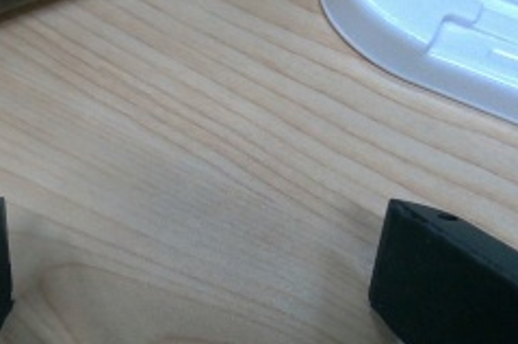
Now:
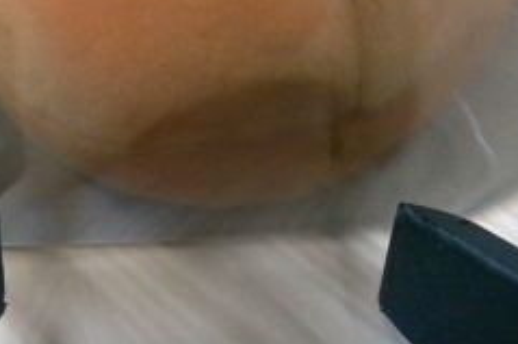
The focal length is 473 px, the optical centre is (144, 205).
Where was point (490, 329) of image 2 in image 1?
on the gripper
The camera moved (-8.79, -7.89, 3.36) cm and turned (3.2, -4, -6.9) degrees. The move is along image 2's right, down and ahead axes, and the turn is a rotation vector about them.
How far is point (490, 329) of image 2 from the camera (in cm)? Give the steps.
Match in image 1: it moves with the camera, so can't triangulate
Depth by eye: about 6.5 cm
